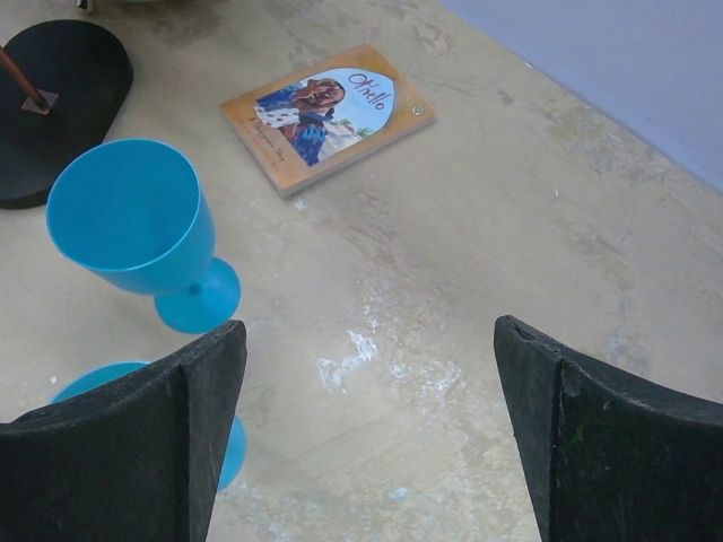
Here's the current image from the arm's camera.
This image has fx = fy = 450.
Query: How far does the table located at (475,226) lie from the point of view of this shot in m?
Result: Depth: 0.463 metres.
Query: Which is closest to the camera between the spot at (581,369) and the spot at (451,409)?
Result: The spot at (581,369) is nearer.
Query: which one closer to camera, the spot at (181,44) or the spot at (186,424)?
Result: Closer: the spot at (186,424)
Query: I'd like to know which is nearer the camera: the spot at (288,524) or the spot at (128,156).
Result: That would be the spot at (128,156).
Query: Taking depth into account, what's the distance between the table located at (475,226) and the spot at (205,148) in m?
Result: Estimated: 0.290 metres.
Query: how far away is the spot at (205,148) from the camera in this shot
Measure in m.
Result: Looks like 0.452 metres.
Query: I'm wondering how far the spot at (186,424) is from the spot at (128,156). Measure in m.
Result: It's about 0.223 metres.
